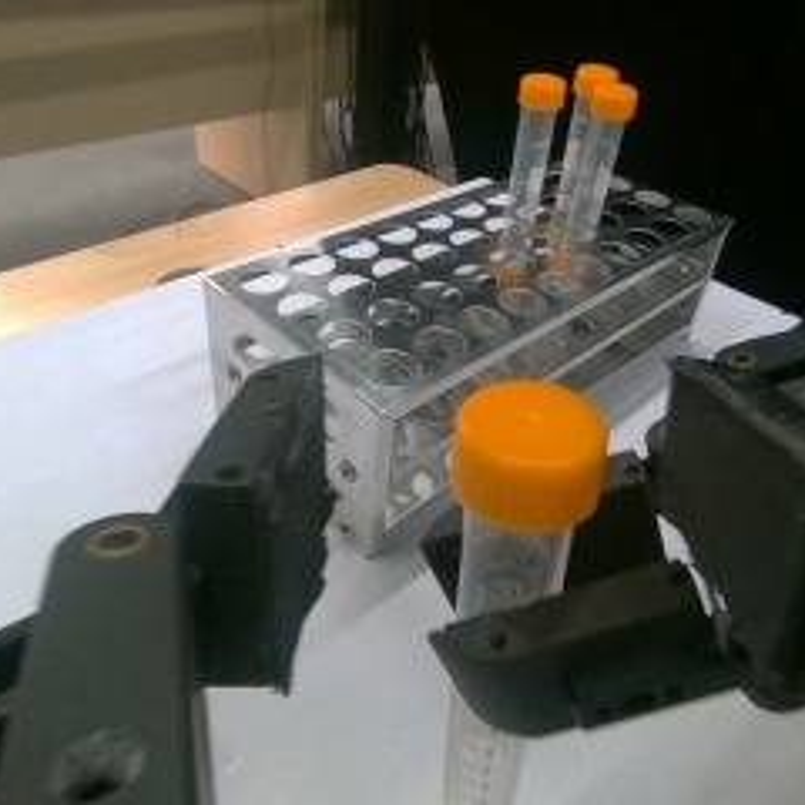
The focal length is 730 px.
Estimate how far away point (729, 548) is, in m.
0.090
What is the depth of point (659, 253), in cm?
33.3
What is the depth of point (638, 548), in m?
0.129
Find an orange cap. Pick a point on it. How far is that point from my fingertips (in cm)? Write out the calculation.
Where the fingertips would meet: pixel (486, 415), depth ≈ 11.2 cm
Orange cap: pixel (528, 437), depth ≈ 9.6 cm
Forward = object depth − fingertip depth = 9.6 − 11.2 = -1.6 cm
Right of the fingertips ≈ 0.4 cm
Down from the fingertips ≈ 0.3 cm
Straight-line distance = √(forward² + right² + down²) = √((-1.6)² + 0.4² + 0.3²) = 1.7 cm
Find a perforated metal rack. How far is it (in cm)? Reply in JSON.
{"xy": [380, 296], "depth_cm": 27.8}
